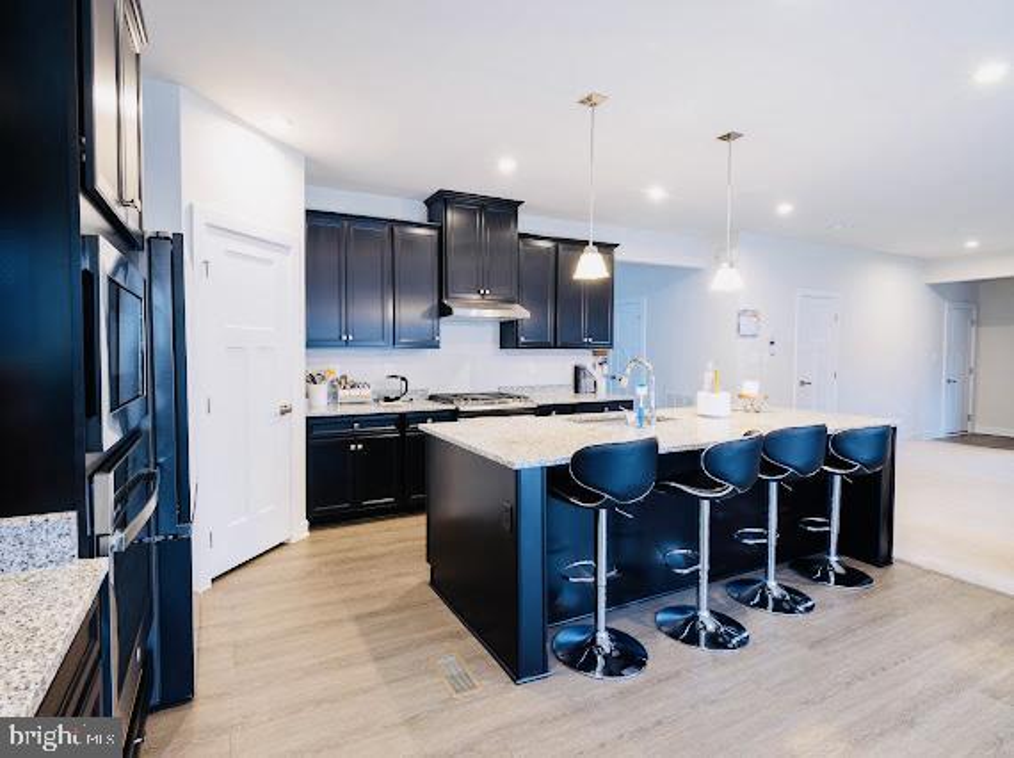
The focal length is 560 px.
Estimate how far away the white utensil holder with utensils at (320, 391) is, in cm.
436.7
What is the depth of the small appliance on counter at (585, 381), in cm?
592.2
